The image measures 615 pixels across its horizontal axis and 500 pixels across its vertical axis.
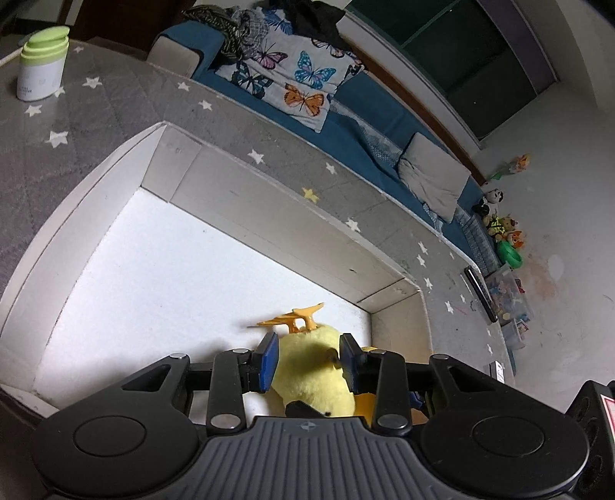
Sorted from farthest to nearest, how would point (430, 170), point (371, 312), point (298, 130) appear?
point (430, 170), point (298, 130), point (371, 312)

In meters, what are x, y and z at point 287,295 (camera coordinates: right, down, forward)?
(-0.019, 0.022, 0.245)

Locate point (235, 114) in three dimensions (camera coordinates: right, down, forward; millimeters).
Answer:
(-105, -219, 352)

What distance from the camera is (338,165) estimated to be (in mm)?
463

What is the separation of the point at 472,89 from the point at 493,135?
584 millimetres

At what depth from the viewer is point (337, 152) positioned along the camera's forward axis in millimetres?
1329

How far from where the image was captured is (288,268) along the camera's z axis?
0.259m

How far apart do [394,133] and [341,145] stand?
54.8cm

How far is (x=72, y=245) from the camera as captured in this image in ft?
0.360

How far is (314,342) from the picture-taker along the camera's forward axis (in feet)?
0.536

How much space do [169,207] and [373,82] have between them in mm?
1703

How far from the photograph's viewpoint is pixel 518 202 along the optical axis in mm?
1957

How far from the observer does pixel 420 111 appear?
1862 mm

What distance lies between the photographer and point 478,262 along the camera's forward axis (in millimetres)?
1961

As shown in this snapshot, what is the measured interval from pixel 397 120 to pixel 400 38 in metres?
0.934

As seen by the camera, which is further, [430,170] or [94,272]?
[430,170]

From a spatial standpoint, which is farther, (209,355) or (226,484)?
(209,355)

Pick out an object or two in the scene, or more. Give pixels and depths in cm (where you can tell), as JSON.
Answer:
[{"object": "grey star-patterned table", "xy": [96, 115], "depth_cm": 20.0}, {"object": "chick", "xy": [311, 369], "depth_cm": 15.4}, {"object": "green lid", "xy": [46, 40]}, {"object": "butterfly pillow", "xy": [288, 77], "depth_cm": 113.9}]
